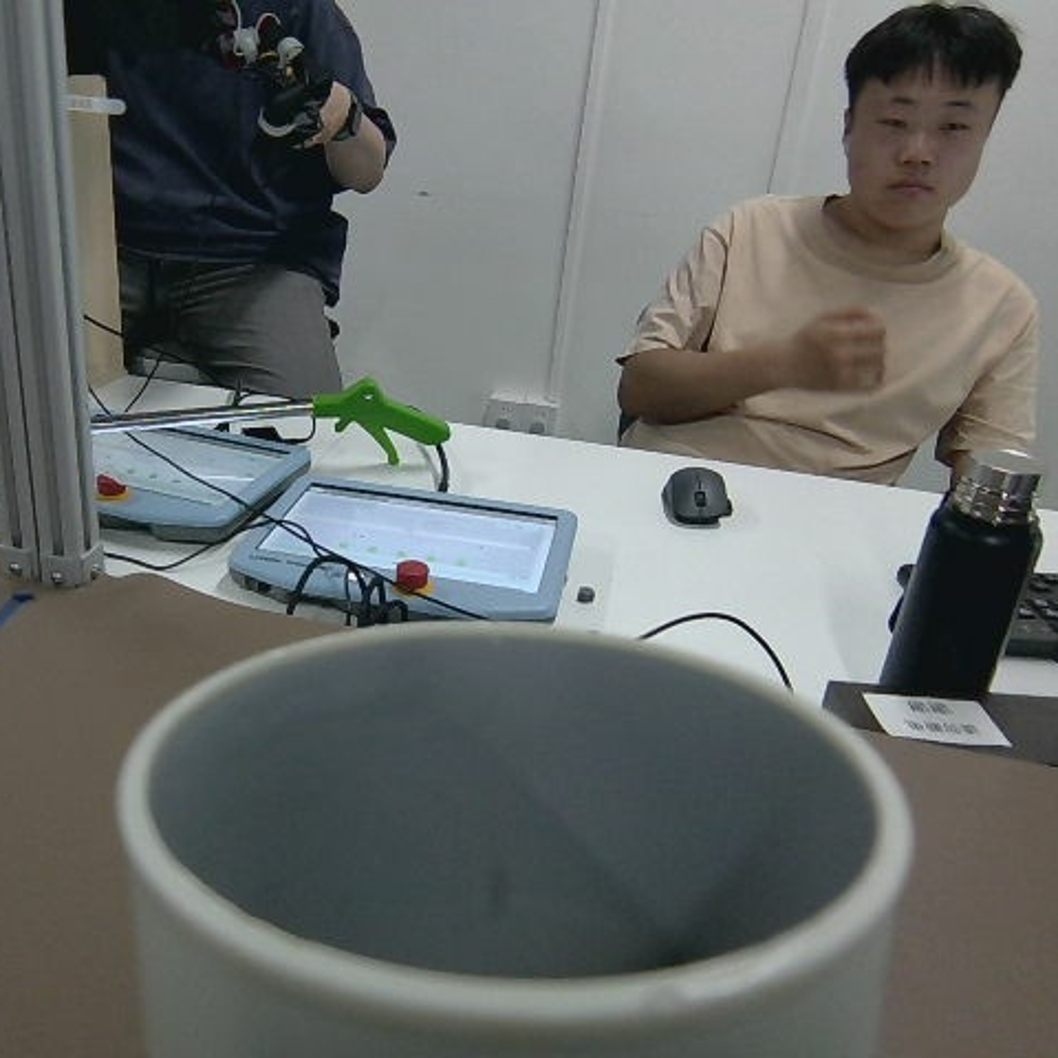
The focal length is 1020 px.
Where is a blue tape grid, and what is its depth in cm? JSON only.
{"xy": [18, 600], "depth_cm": 68.8}
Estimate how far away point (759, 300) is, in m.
1.42
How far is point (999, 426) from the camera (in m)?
1.41
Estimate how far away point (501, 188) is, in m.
2.38
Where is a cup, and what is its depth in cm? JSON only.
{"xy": [433, 838], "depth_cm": 15.3}
